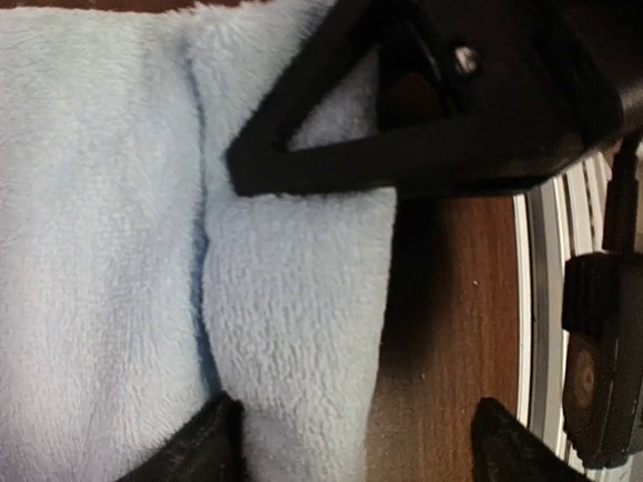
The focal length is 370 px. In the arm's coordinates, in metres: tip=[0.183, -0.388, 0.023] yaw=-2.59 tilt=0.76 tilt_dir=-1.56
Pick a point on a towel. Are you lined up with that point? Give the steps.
Towel: pixel (150, 290)
Going straight down, the gripper lands at: (334, 407)
Gap right in the picture ≈ -0.054 m
Gap up in the picture ≈ 0.034 m
Picture right, in the arm's axes = (cos(yaw), sin(yaw)) = (cos(-2.59), sin(-2.59)) = (-0.852, -0.524)
Picture up, in the arm's axes = (-sin(yaw), cos(yaw)) = (0.524, -0.852)
Move = gap right × picture right + gap up × picture up = -0.054 × (-0.852, -0.524) + 0.034 × (0.524, -0.852) = (0.064, -0.001) m
Target = tip + move = (0.183, -0.388) + (0.064, -0.001) = (0.247, -0.389) m
Distance to move = √(0.064² + (-0.001)²) = 0.064 m
Lined up (within 0.02 m)? 0.064 ≥ 0.02, so no
